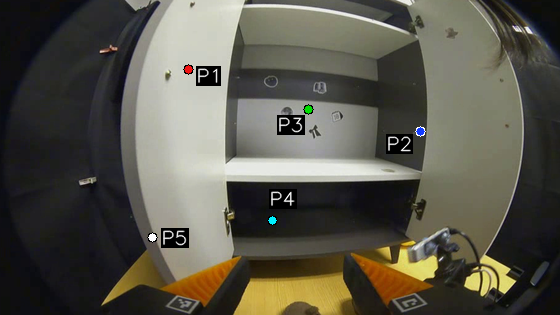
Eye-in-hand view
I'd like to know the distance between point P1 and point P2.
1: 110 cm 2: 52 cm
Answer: 2
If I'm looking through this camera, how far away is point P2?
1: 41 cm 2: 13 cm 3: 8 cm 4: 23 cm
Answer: 1
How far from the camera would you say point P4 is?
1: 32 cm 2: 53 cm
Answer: 2
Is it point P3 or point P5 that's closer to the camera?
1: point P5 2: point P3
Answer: 1
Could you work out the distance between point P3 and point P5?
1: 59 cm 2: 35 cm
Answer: 1
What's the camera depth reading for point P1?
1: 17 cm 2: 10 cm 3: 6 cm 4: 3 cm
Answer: 1
